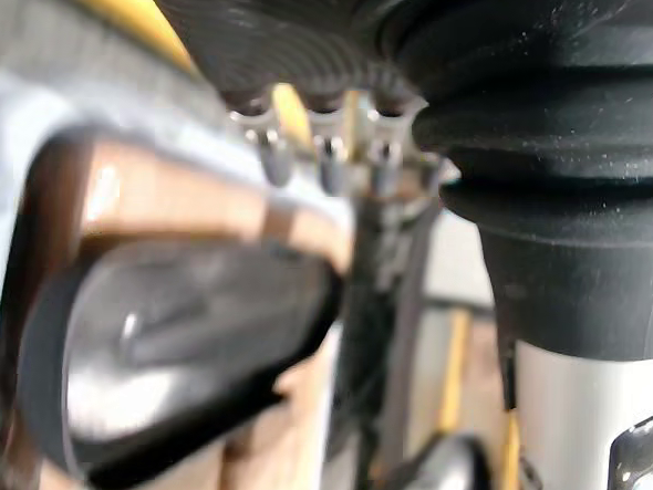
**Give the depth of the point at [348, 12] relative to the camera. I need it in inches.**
2.5 inches

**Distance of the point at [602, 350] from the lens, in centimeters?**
5.1 centimeters

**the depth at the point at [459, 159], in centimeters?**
6.3 centimeters

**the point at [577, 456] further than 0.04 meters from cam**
yes

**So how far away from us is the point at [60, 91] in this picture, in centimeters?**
16.1 centimeters

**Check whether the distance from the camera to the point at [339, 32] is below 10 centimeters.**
yes

